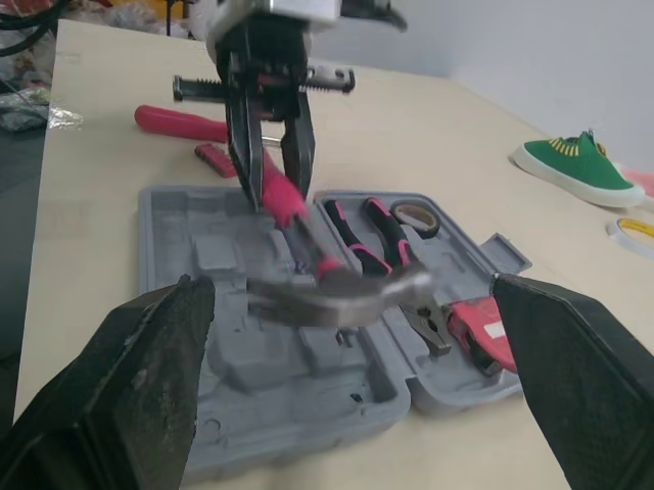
Query: Guess how far point column 139, row 304 is from the lens.
Result: 74 millimetres.
Query: Camera distance of point column 243, row 433?
Result: 164 millimetres.
Query: Give me the range from the camera to point column 200, row 289.
Result: 93 millimetres.
Query: From this vantage point, how far off is point column 507, row 160?
Result: 591 millimetres.
Query: Work out how far point column 139, row 304 is from point column 200, row 289.
Result: 20 millimetres.
Query: Which one is more in the foreground, point column 125, row 189 or point column 420, row 458?
Result: Point column 420, row 458.
Query: Taking depth into account, what's the distance between point column 437, row 230 and point column 420, row 458?
Result: 197 millimetres.
